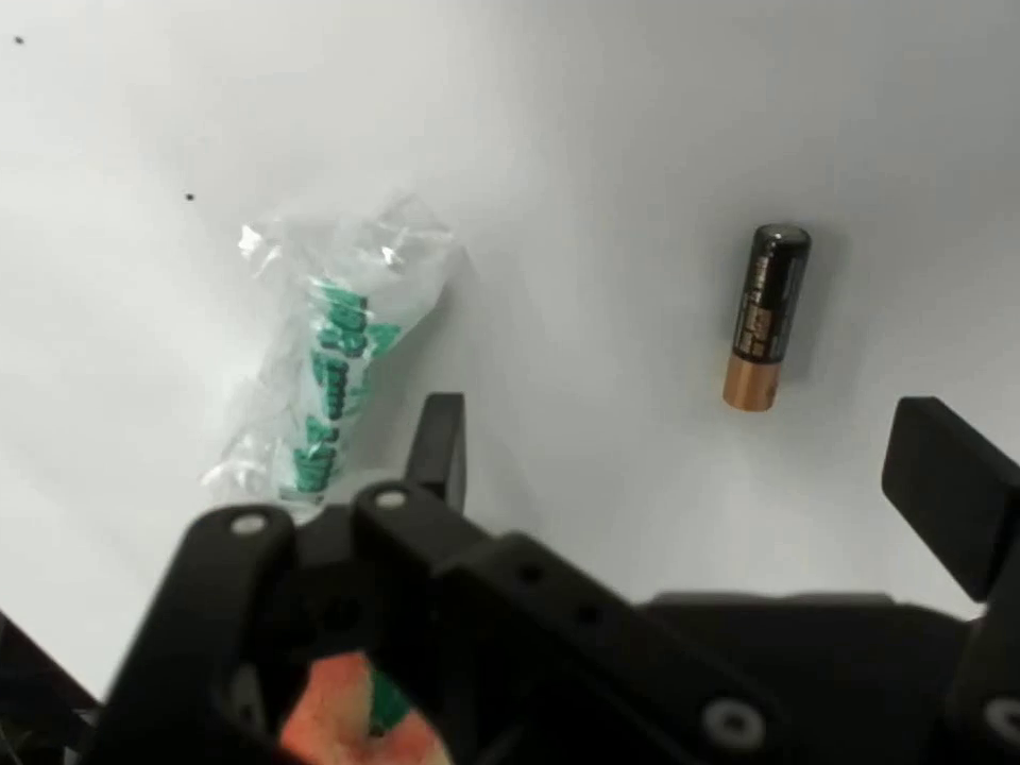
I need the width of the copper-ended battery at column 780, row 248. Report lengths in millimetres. roughly 14 mm
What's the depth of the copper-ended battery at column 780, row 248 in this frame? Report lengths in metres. It's roughly 0.189 m from the lens.
